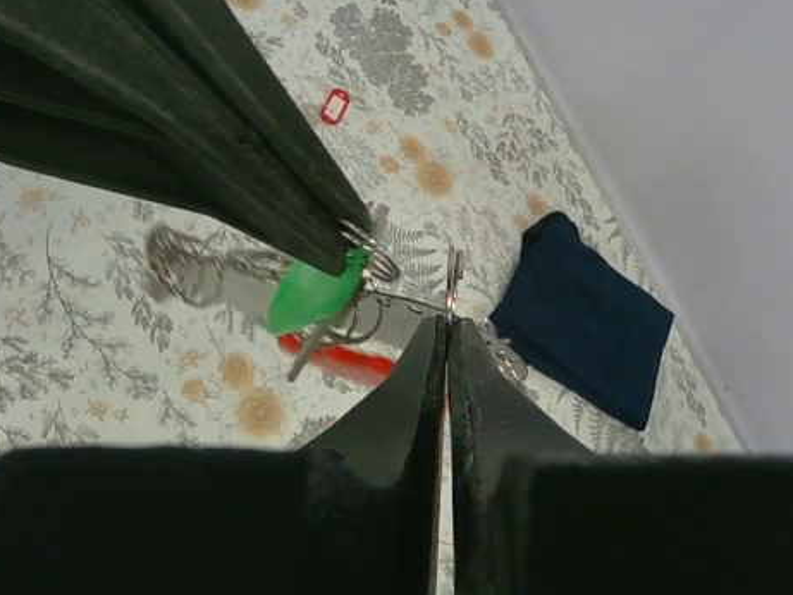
How wide does the folded dark blue cloth measure, in centimeters? Just the number. Answer: 22.2
Who's farther from the camera here, the green-headed key or the folded dark blue cloth? Answer: folded dark blue cloth
How far from the camera would you say the small red-rimmed tag is, in centimeters? Just the number. Answer: 70.7
